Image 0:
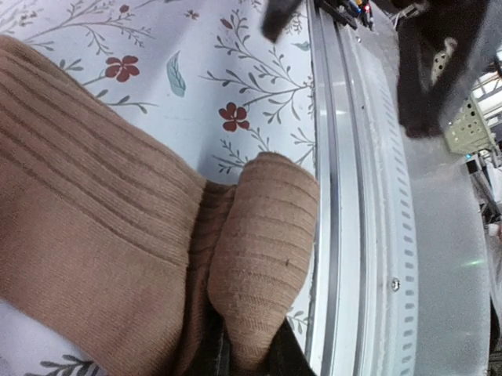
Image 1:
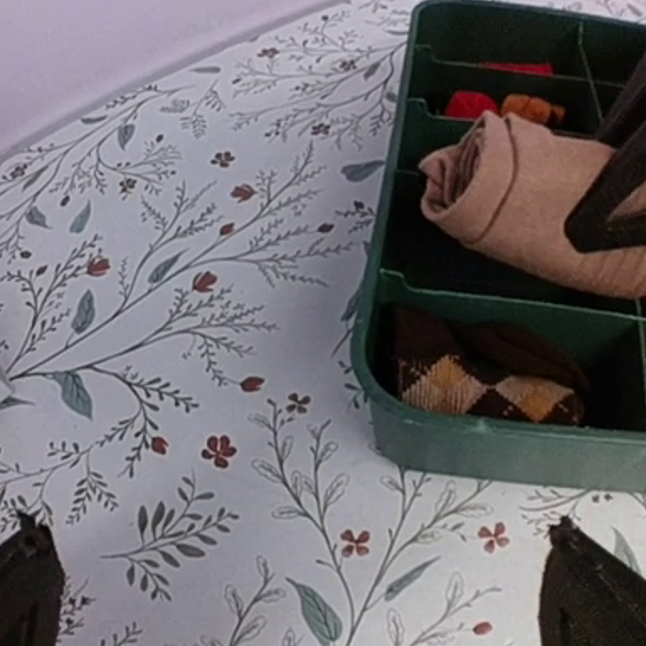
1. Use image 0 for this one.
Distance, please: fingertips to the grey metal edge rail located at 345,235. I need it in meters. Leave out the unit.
0.087
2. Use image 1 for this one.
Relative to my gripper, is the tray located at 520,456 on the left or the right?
right
